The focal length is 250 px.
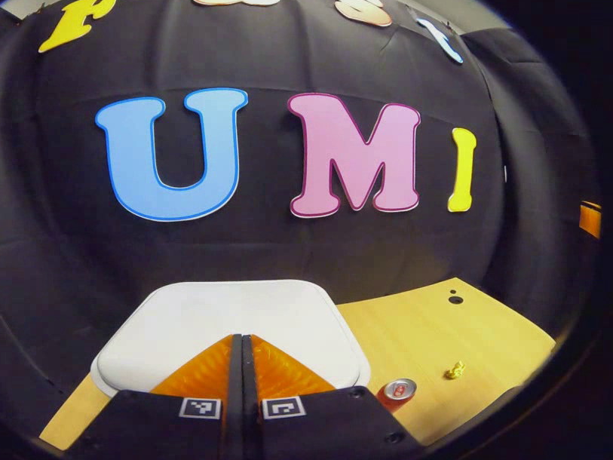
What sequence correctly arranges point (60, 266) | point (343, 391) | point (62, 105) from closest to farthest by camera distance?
1. point (343, 391)
2. point (62, 105)
3. point (60, 266)

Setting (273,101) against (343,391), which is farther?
(273,101)

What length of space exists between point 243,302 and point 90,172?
0.47 meters

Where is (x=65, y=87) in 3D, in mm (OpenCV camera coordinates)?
(-508, -380, 232)

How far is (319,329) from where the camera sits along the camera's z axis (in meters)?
0.20

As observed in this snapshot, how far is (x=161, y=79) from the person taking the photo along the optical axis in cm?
32.8

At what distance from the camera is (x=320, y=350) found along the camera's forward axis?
0.553 ft

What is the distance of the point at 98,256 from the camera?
16.82 inches

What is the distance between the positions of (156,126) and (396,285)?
32.49 inches

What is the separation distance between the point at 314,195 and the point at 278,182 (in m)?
0.09

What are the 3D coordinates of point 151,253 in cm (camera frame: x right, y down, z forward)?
(-35.5, 6.8, 47.0)

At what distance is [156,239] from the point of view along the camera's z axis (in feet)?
1.51

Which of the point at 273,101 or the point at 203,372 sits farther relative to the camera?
the point at 273,101

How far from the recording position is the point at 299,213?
1.761 ft

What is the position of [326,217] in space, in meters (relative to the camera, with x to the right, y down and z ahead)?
(0.047, -0.032, 0.562)

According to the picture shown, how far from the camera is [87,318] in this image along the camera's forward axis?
18.66 inches

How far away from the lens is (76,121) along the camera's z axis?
28.7cm

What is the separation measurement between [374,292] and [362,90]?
0.64m

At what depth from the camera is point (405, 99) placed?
505mm

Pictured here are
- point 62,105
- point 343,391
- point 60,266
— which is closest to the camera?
point 343,391

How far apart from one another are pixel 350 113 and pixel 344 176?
0.16 metres

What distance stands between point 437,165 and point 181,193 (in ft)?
2.21

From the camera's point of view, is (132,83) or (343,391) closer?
(343,391)
